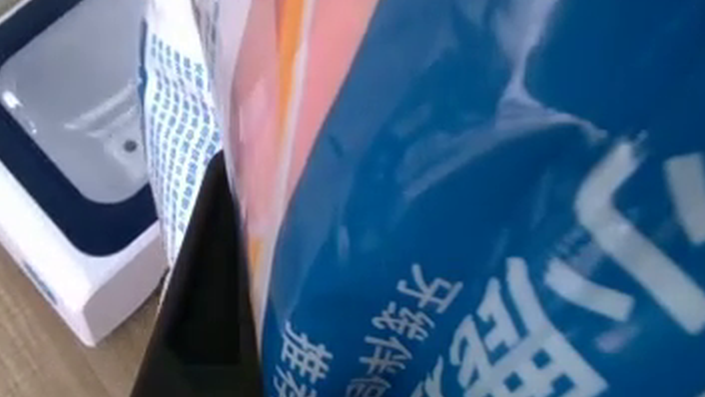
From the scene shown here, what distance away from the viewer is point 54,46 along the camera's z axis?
0.19 meters

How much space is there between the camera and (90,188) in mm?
185

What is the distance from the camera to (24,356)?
204 millimetres

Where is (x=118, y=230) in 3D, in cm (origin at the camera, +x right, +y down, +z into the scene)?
(-7.0, 1.0, 18.8)

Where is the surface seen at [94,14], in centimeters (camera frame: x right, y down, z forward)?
(-8.3, -6.0, 20.2)

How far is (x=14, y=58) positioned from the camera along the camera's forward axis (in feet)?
0.63

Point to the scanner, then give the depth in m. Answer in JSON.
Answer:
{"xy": [56, 142], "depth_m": 0.185}

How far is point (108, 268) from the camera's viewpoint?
0.613 ft

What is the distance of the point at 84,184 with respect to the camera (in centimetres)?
18.5

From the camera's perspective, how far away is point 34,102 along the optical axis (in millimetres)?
186

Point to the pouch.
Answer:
(500, 222)

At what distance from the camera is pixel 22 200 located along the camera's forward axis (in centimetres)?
18.4
